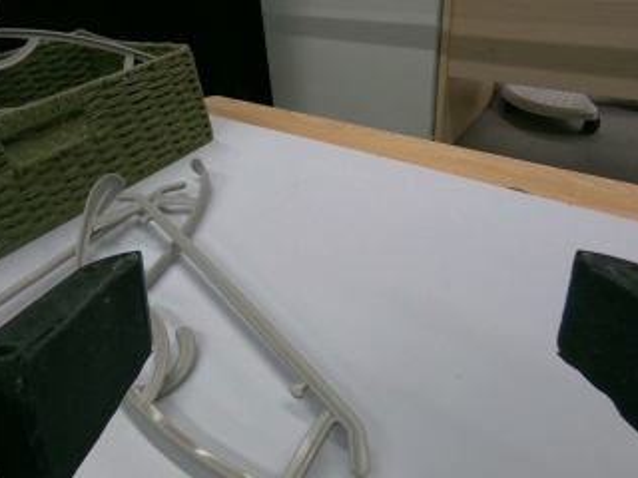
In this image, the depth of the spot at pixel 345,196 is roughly 44 centimeters.
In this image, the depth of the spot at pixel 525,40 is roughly 127 centimeters.
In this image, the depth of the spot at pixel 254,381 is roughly 28 centimeters.
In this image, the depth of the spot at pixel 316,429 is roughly 25 centimeters.
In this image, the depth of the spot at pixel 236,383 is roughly 28 centimeters.
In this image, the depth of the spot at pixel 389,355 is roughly 29 centimeters.
